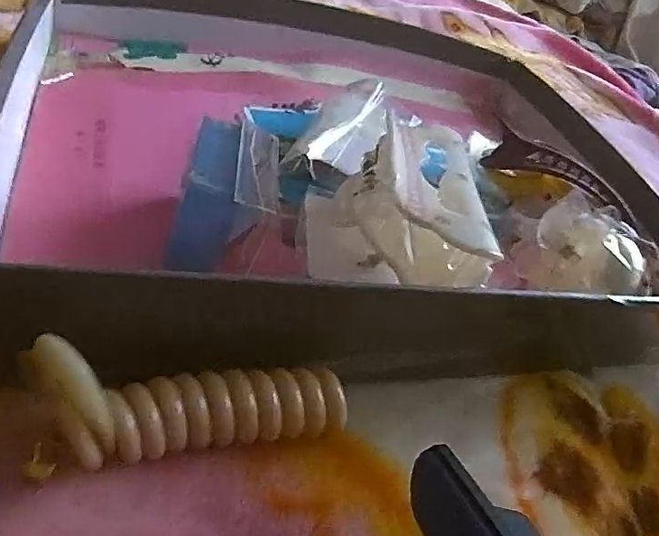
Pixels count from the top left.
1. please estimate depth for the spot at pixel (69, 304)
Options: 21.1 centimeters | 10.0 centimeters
10.0 centimeters
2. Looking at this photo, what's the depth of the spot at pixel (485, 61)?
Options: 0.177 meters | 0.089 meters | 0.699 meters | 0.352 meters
0.352 meters
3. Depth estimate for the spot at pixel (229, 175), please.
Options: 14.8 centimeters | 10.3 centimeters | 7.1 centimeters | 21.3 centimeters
14.8 centimeters
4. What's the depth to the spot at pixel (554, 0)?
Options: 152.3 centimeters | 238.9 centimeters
152.3 centimeters
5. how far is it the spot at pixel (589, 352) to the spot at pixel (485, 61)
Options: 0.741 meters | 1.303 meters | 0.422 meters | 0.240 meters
0.240 meters
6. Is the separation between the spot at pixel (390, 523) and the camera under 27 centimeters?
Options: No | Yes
Yes
